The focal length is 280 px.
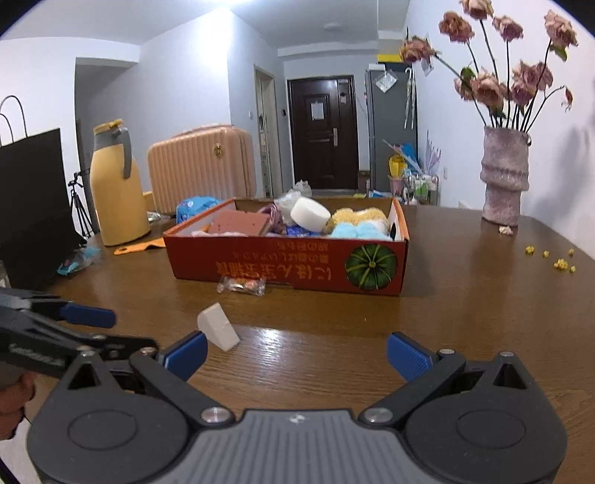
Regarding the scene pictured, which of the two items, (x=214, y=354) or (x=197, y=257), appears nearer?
(x=214, y=354)

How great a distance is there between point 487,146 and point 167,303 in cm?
73.6

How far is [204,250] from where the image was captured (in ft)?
1.158

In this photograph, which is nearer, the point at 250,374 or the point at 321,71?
the point at 250,374

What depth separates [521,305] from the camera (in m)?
0.262

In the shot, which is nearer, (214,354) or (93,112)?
(214,354)

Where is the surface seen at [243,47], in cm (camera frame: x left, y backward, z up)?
(68.8, -255.8, 273.1)

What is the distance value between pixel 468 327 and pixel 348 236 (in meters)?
0.183

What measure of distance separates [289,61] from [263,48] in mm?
983

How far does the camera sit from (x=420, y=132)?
8.024ft

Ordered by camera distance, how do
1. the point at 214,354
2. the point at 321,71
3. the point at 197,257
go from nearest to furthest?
the point at 214,354, the point at 197,257, the point at 321,71

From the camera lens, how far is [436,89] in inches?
65.08

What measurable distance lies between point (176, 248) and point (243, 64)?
3.411 m

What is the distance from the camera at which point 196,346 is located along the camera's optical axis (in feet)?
0.381

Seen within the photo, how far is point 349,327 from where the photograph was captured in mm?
271

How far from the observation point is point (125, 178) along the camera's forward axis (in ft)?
1.786

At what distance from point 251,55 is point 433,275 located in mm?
3815

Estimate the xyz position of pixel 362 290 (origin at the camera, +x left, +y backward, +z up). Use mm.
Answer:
(-75, -322, -26)

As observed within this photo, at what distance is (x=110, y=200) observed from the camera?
0.542 meters

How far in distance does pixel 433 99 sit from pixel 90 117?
4547 mm

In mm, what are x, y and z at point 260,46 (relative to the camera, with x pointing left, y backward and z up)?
(556, -3012, 3188)

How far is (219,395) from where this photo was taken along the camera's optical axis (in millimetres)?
200

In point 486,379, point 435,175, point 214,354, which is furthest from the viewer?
point 435,175
